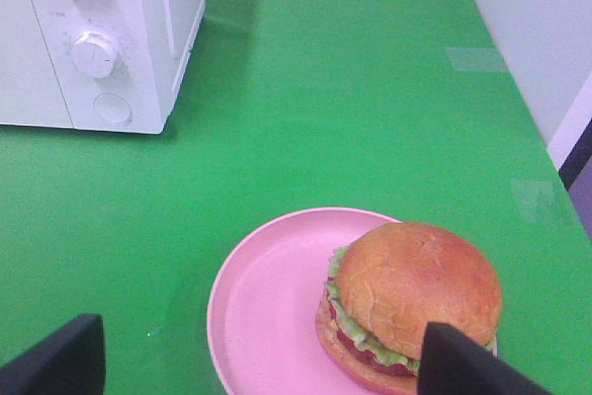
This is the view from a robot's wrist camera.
left/right distance from the fingertips to the burger at (415, 291)
(A) 3.7 inches to the left (B) 3.7 inches to the right
Answer:
(B) 3.7 inches to the right
How far are the gripper fingertips from the pink plate at (268, 340)?
(A) 22.6 inches (B) 10.8 inches (C) 2.5 inches (D) 5.2 inches
Answer:
(B) 10.8 inches
From the fingertips, how far forward (along the gripper axis) is the burger at (415, 291)?
(A) 12.2 inches (B) 21.5 inches (C) 37.7 inches (D) 7.0 inches
Answer:
(D) 7.0 inches
